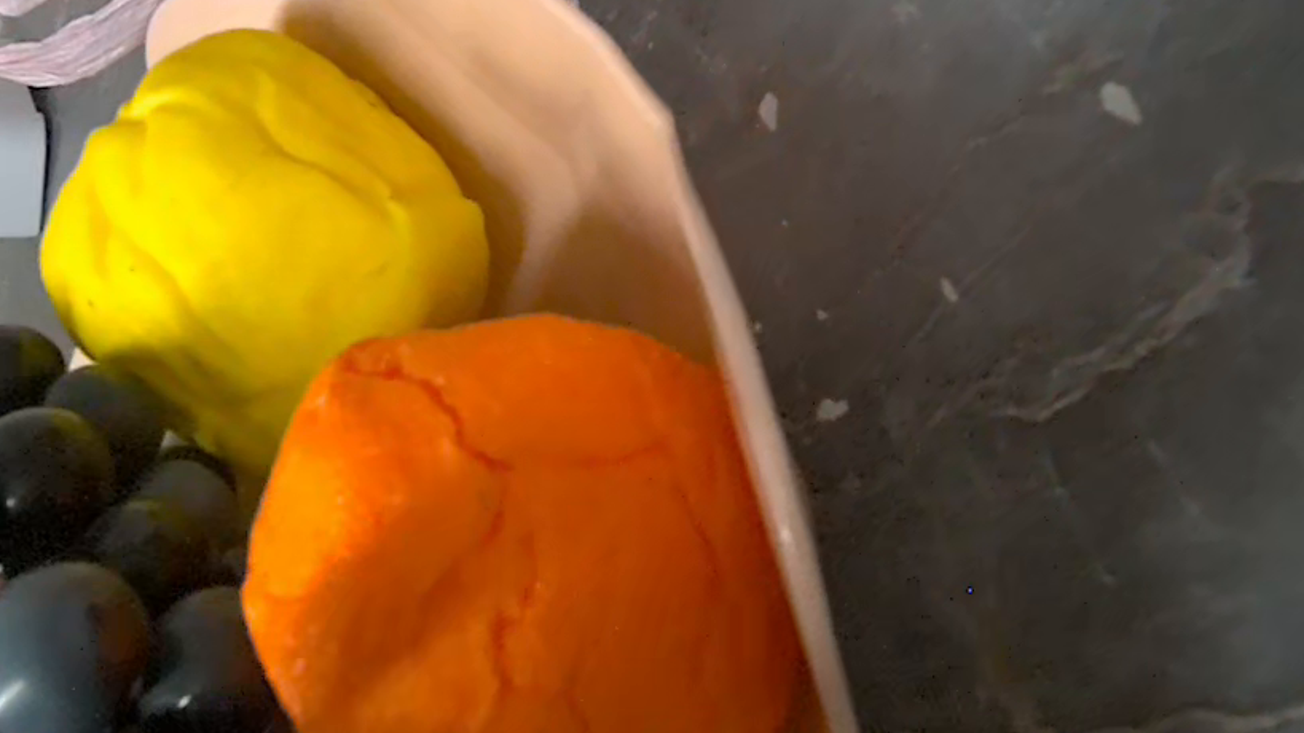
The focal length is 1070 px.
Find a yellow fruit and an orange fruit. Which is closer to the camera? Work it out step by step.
Yellow fruit: pixel (249, 227), depth ≈ 16.3 cm
Orange fruit: pixel (531, 556), depth ≈ 10.6 cm
Depths: 10.6 < 16.3
Answer: orange fruit
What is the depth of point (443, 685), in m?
0.104
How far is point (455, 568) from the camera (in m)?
0.106
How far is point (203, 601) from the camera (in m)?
0.127
